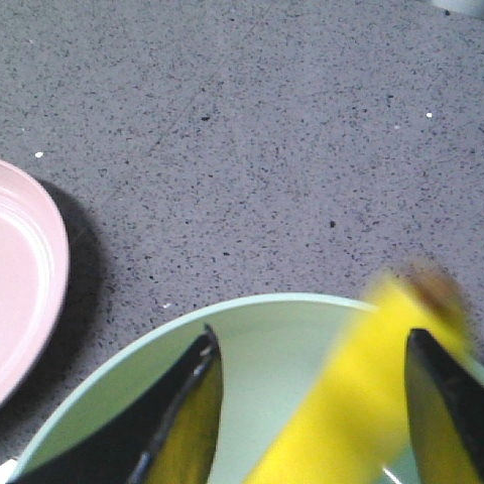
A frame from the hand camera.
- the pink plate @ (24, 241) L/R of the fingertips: left
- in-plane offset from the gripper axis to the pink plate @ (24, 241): left by 17.2 cm; down by 4.2 cm
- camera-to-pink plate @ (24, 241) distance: 30.6 cm
